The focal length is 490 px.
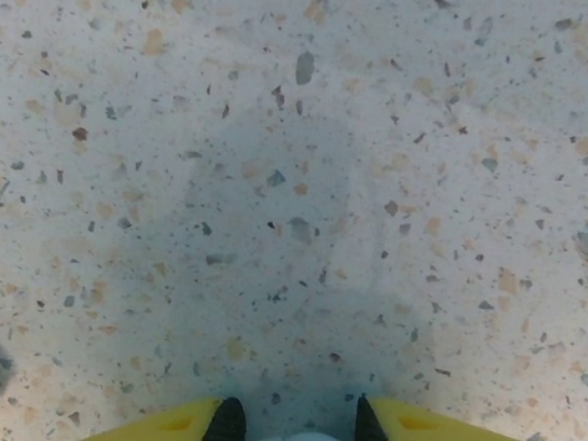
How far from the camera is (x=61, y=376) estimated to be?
3.51 inches

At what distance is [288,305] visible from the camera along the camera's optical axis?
0.09 metres

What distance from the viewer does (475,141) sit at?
90 mm

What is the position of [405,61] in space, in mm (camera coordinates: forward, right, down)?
(88, 20, -28)

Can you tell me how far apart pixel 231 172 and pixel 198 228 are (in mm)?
12

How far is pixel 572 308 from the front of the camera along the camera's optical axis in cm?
9.3

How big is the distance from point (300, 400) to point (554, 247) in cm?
5.6

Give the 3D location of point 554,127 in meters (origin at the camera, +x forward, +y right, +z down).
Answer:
(0.090, 0.048, -0.017)

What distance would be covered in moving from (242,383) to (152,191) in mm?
39

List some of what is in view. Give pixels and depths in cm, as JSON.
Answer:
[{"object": "tabletop", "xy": [323, 125], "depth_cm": 8.8}]

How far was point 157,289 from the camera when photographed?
0.292ft

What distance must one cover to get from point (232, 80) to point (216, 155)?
13 millimetres

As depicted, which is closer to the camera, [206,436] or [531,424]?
[206,436]

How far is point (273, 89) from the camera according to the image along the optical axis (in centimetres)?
8.7

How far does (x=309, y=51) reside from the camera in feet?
0.29

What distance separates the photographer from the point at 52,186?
3.40 inches
